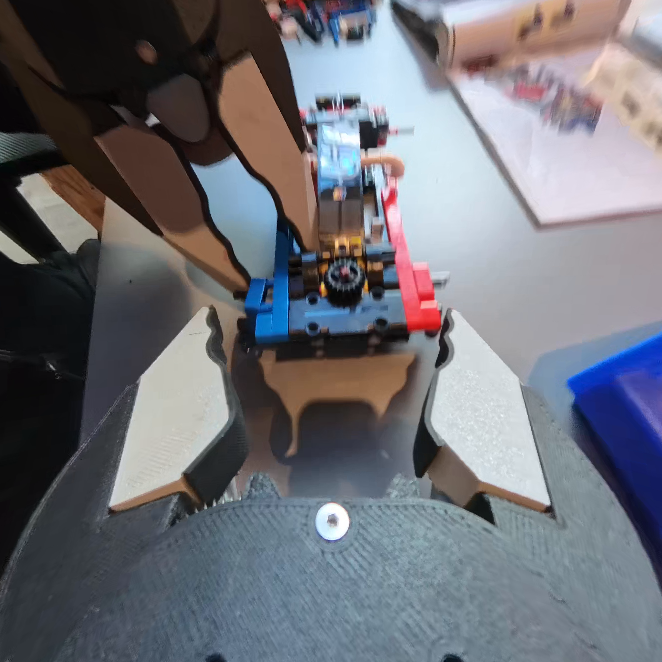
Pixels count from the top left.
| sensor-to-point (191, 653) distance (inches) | 1.4 |
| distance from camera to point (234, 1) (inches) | 4.1 |
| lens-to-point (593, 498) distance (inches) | 2.3 |
